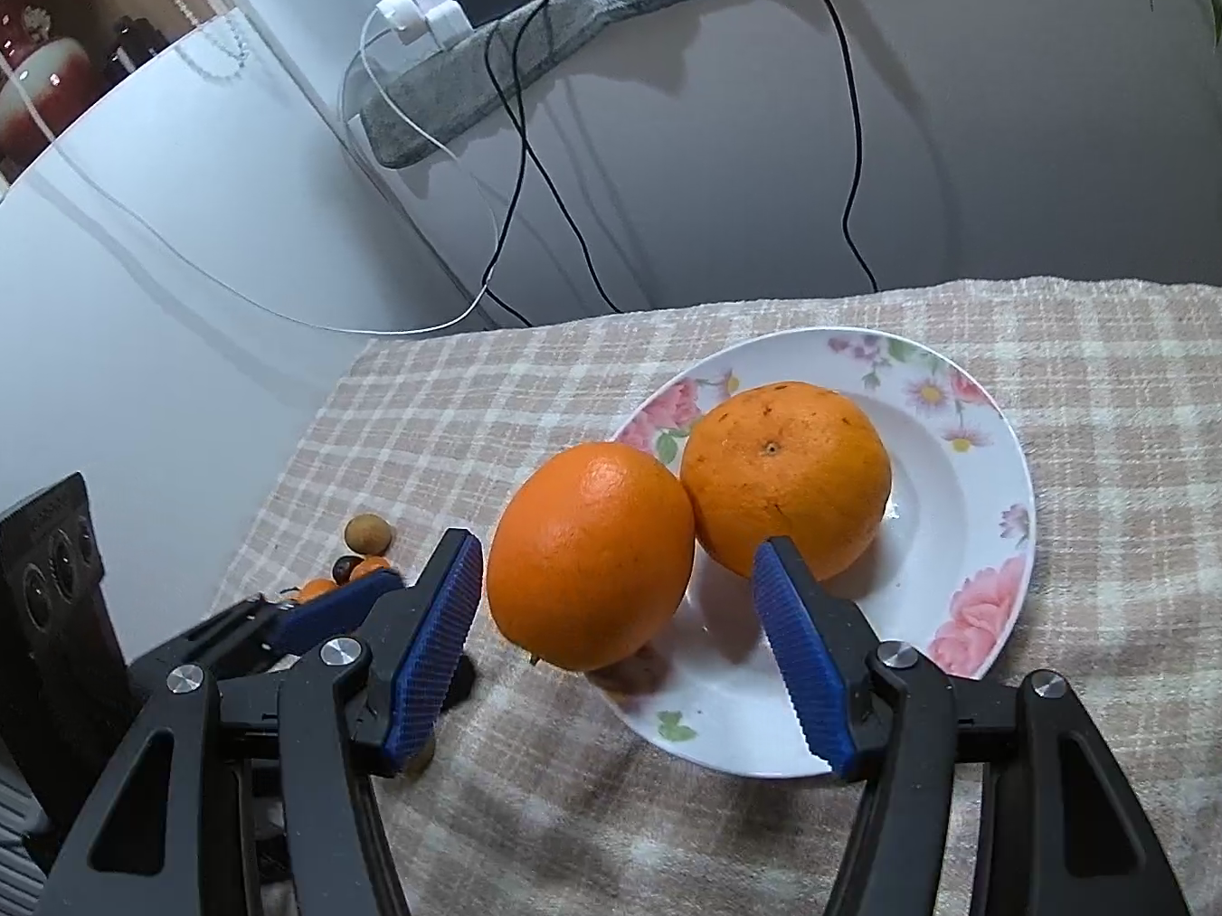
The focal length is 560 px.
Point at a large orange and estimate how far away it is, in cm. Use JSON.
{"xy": [590, 563], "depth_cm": 15.0}
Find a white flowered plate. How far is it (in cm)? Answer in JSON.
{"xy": [942, 580], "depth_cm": 15.7}
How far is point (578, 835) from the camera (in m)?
0.164
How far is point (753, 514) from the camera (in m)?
0.164
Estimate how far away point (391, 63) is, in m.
0.498
